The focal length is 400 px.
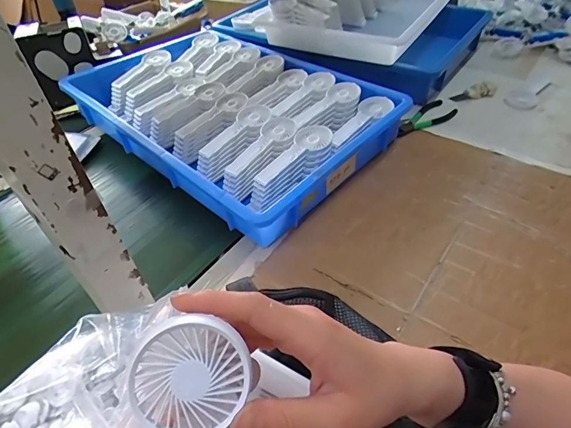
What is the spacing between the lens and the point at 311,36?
769 millimetres

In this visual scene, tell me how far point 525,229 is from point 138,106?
665 millimetres

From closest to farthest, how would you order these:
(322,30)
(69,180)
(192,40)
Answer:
(69,180)
(322,30)
(192,40)

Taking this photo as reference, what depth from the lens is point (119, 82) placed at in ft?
2.472

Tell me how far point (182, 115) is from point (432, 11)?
597mm

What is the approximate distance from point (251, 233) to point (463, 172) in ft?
1.140

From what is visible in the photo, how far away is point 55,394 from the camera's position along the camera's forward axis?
32.1 centimetres

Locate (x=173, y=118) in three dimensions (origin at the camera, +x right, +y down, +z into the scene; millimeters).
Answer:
(-190, -161, 677)

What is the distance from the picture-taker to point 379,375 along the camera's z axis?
8.36 inches

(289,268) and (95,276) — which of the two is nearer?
(95,276)

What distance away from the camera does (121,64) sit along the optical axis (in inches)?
31.86

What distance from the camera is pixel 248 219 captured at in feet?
1.638

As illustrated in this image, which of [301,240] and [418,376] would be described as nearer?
[418,376]

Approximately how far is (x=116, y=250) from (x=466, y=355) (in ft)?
0.940

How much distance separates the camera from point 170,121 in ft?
2.215

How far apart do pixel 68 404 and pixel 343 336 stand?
242 millimetres

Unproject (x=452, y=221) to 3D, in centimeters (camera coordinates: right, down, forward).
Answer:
(23.8, 1.1, 57.1)

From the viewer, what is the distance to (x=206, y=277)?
21.08 inches

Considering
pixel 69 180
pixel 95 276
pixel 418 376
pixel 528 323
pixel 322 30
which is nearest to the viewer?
pixel 418 376

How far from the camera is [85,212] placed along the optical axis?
0.992ft

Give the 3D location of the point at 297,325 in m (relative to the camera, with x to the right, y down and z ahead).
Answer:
(0.006, 0.057, 0.206)

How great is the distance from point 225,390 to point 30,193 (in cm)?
18.6

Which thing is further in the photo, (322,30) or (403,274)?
(322,30)
